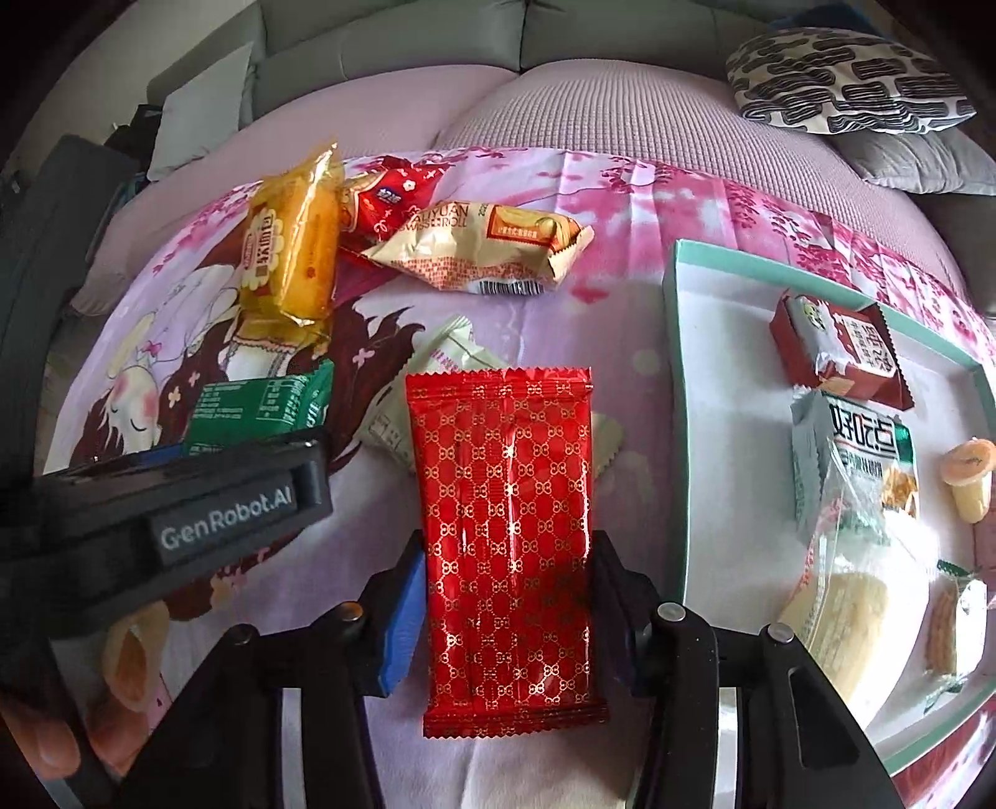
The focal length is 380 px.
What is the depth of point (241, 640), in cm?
6.1
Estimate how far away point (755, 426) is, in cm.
13.5
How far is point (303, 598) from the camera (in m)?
0.13
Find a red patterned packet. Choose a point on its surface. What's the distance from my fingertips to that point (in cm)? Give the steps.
Where the fingertips would meet: pixel (508, 544), depth: about 12.9 cm
Red patterned packet: pixel (508, 529), depth: about 10.3 cm
Ahead = object depth - fingertip depth = 10.3 - 12.9 = -2.6 cm
Right of the fingertips: about 0.0 cm
Down from the fingertips: about -1.2 cm
Total distance = sqrt(ahead^2 + right^2 + down^2) = sqrt((-2.6)^2 + 0.0^2 + (-1.2)^2) = 2.9 cm
